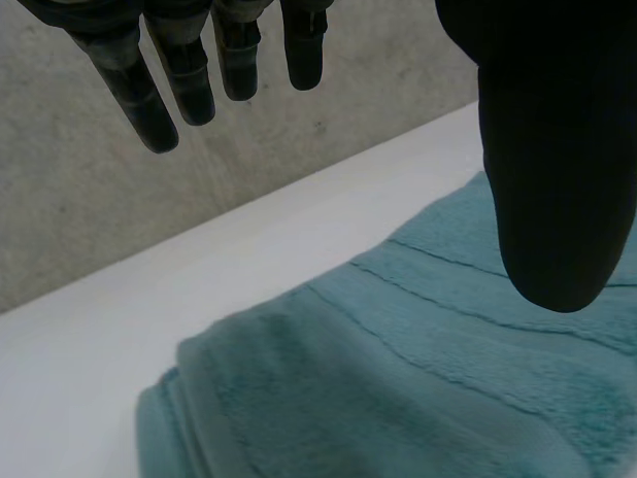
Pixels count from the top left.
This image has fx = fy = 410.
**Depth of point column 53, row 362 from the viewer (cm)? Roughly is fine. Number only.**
39

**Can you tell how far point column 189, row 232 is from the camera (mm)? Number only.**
630

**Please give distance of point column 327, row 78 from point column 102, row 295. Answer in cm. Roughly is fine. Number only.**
49

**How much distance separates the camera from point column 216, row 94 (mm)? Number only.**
616

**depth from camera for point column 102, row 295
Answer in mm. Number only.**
505

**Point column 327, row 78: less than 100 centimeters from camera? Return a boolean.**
True

